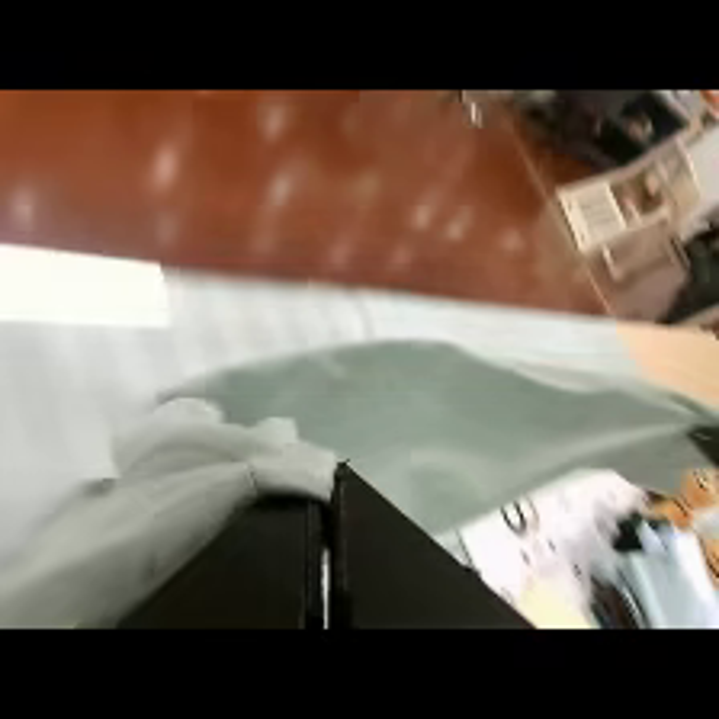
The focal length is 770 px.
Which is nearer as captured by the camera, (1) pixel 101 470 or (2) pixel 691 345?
(1) pixel 101 470

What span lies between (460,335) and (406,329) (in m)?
0.157

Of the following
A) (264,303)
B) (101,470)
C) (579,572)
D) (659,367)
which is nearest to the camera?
(101,470)

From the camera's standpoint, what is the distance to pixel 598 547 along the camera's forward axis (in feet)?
4.237

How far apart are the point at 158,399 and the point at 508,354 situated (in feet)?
2.648

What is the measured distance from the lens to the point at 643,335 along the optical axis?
6.815 feet

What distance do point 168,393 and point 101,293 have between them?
4.74 inches

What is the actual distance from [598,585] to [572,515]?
0.388ft

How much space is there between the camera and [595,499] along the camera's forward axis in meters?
1.372

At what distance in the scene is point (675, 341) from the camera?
2.295 meters

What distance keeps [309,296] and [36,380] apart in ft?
1.450

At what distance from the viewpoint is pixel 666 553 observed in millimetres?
1372

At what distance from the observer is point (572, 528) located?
126.1cm

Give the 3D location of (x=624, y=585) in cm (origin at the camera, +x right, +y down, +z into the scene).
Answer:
(48.3, 35.8, 128.7)

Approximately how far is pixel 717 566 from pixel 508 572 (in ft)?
2.538

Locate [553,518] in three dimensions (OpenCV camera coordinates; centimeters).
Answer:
(34.8, 23.4, 123.0)

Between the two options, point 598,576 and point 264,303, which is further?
point 598,576

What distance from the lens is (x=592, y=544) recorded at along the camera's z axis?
128.2 centimetres

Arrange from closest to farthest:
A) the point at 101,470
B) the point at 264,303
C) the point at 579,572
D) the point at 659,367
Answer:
the point at 101,470 → the point at 264,303 → the point at 579,572 → the point at 659,367

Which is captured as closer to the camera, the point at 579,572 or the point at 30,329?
the point at 30,329

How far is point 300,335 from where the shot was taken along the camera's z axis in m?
0.983

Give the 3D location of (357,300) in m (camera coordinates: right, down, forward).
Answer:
(0.033, -0.104, 1.120)

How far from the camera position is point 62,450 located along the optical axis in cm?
66.4
